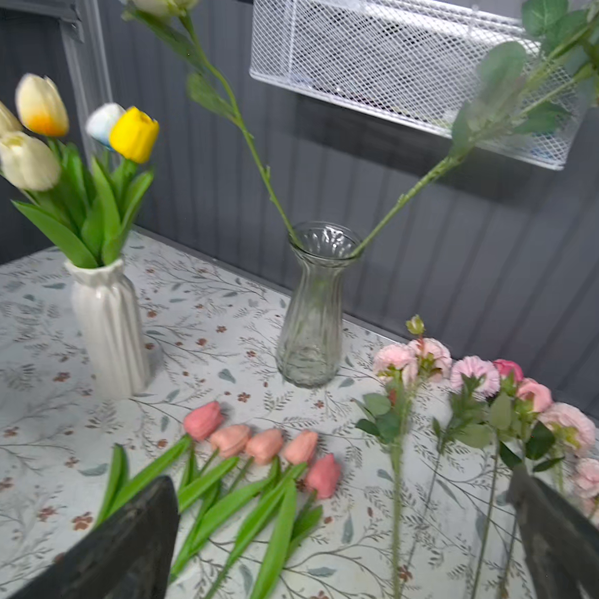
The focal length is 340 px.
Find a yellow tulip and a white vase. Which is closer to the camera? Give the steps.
Yellow tulip: pixel (136, 129), depth ≈ 30.9 cm
White vase: pixel (106, 303), depth ≈ 36.5 cm
Depths: 30.9 < 36.5
Closer to the camera: yellow tulip
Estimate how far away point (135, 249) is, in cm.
72.2
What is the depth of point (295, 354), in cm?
48.9
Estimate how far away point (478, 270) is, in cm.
55.5
